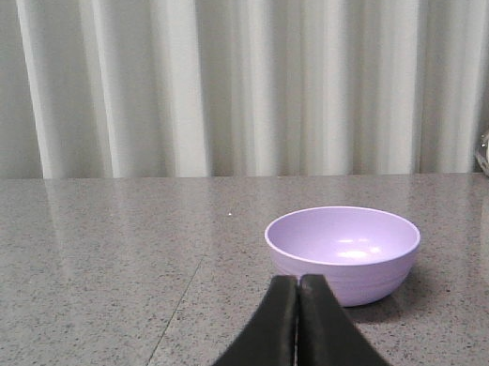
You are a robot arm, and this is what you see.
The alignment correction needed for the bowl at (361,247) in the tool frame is 6.3 cm to the right and 14.0 cm down.
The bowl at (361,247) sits 33.8 cm from the gripper's fingertips.
